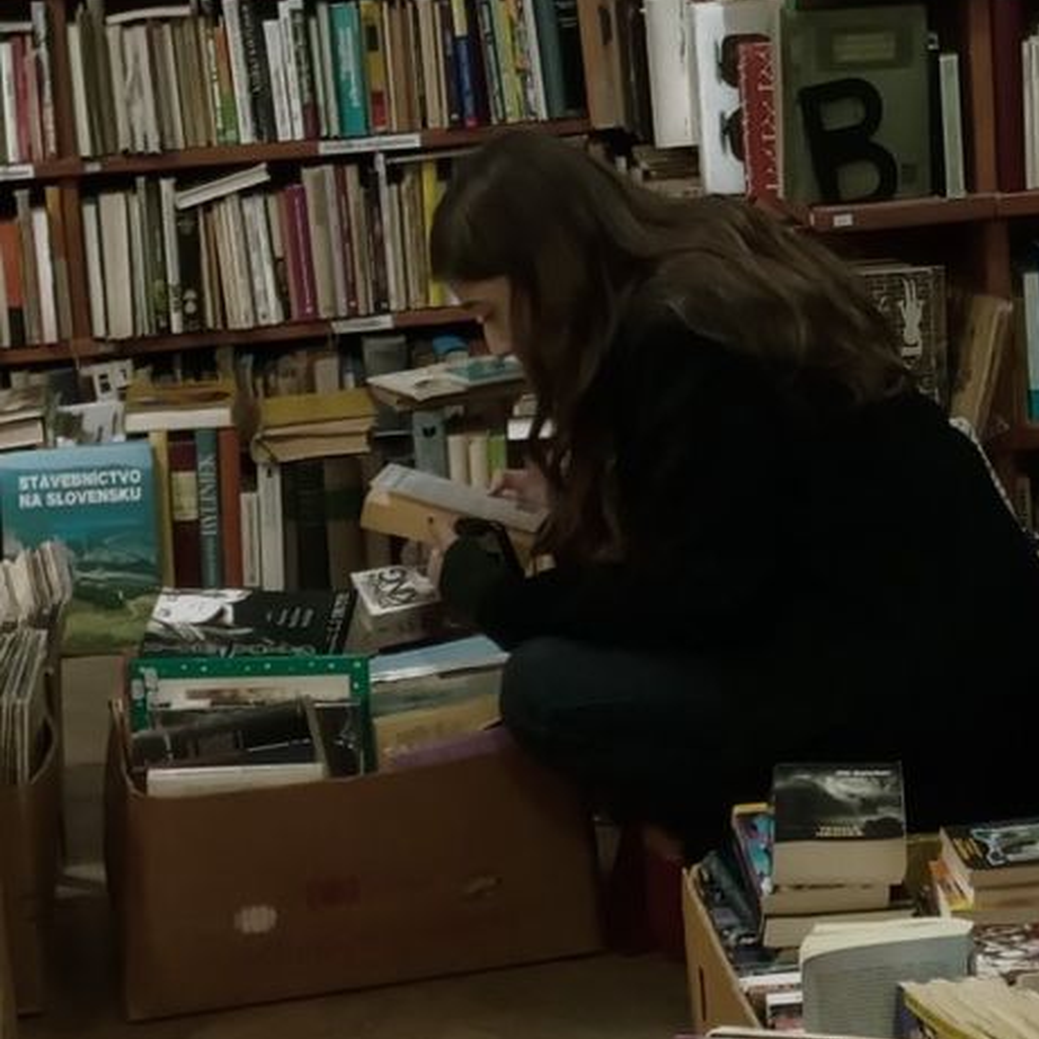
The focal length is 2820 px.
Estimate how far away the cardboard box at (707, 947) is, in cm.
295.5
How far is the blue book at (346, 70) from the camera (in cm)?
562.9
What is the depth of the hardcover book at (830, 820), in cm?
282.6
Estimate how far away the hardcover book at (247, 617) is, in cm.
375.4
